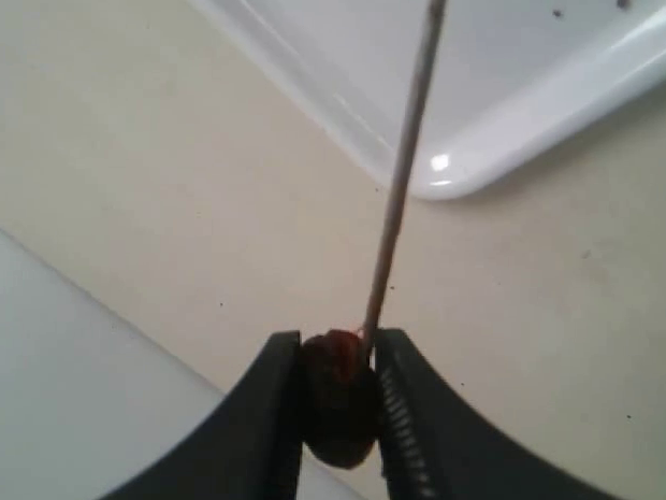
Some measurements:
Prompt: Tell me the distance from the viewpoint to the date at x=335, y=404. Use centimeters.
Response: 11.5 cm or so.

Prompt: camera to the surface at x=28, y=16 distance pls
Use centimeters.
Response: Its depth is about 22.9 cm.

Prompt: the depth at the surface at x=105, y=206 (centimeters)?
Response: 29.9 cm, roughly.

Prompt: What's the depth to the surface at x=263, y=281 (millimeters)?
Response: About 284 mm from the camera.

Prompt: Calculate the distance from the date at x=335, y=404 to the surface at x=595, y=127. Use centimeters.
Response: Straight line: 12.1 cm.

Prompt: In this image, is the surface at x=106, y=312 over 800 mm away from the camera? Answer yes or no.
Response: no

